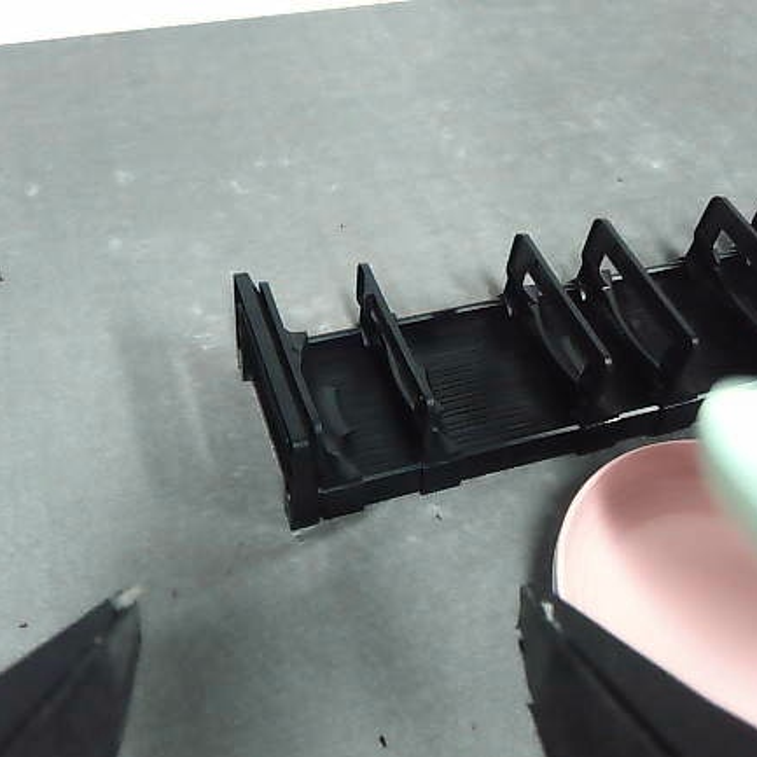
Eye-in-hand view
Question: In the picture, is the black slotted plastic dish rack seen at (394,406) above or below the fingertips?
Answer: The black slotted plastic dish rack seen at (394,406) appears above the fingertips in the picture.

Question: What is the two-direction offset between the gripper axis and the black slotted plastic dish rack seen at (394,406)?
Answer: Go 3.6cm right and 8.4cm down.

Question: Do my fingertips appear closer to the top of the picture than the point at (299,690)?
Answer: Yes.

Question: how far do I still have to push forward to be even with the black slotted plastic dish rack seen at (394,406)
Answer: Estimated 33.4cm.

